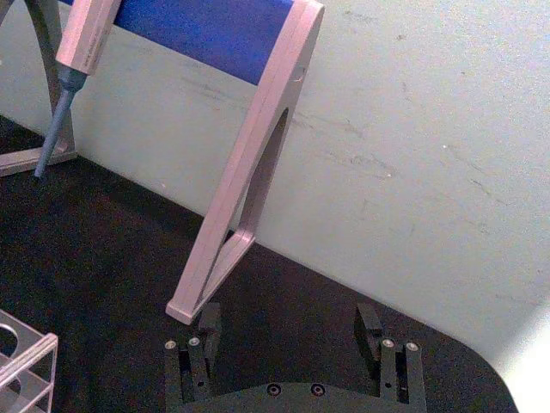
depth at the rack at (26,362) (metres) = 0.153
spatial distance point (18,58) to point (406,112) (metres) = 0.527
